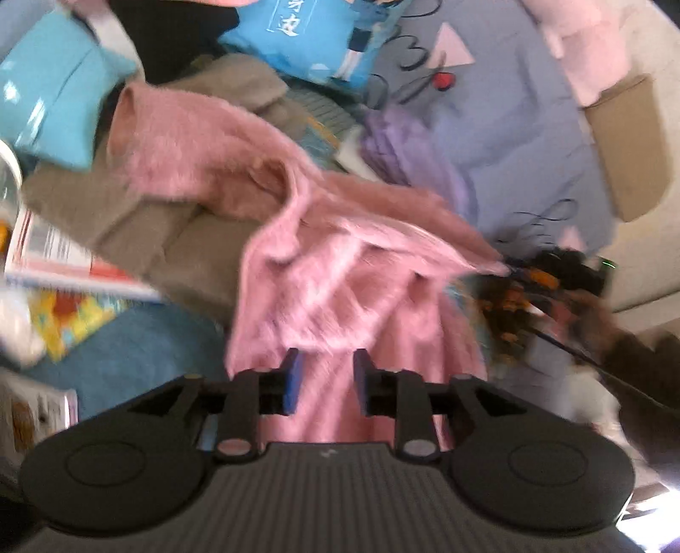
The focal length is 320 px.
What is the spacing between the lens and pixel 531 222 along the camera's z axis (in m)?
0.685

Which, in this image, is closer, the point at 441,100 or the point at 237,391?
the point at 237,391

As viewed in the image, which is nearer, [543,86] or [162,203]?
[162,203]

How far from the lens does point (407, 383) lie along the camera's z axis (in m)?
0.089

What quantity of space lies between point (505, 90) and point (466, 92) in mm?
92

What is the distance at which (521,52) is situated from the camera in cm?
43.8

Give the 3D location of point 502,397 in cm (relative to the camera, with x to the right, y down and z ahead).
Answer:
(5.1, 3.5, 7.7)

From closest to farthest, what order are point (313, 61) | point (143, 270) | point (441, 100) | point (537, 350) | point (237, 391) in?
point (237, 391) → point (143, 270) → point (313, 61) → point (441, 100) → point (537, 350)

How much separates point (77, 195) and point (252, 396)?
0.216 metres

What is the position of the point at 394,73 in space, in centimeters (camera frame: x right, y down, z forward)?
(13.4, -42.2, 54.2)

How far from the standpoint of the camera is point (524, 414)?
0.064m

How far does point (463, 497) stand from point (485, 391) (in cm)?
4.4

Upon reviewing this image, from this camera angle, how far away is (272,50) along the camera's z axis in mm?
369

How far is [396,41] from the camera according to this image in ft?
1.621

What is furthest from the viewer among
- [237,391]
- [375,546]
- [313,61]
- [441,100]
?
[441,100]

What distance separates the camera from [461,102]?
21.81 inches

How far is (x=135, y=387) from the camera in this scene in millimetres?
204

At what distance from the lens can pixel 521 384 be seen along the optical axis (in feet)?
2.252

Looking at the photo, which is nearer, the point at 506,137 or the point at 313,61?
the point at 313,61

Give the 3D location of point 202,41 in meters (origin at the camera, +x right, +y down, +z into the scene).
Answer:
(-0.146, -0.274, 0.266)

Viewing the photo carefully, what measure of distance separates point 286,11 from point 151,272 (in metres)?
0.380

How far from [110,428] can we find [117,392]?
185mm

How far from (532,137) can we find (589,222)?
0.302m
